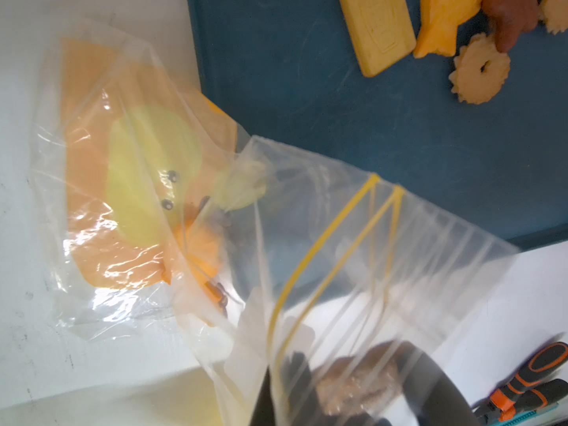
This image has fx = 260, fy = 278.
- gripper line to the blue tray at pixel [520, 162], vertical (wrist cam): 0.025 m up
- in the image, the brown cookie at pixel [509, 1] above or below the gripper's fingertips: above
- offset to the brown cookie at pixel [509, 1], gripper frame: 0.135 m right / 0.125 m up / 0.137 m forward
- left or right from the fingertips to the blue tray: right
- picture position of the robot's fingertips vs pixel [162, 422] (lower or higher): higher
